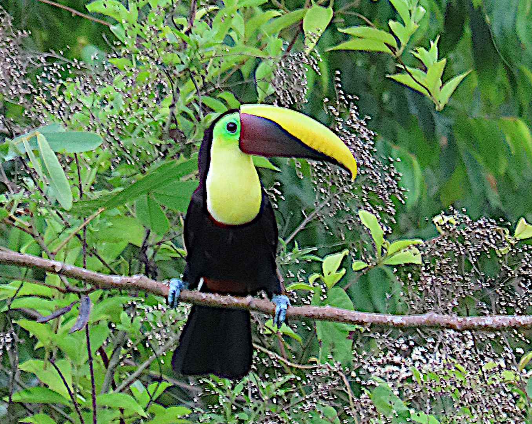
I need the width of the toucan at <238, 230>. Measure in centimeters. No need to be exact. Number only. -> 13
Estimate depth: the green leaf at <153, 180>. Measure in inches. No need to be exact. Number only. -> 44
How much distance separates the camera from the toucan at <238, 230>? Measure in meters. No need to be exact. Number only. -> 1.39
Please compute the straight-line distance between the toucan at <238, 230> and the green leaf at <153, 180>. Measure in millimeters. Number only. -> 299
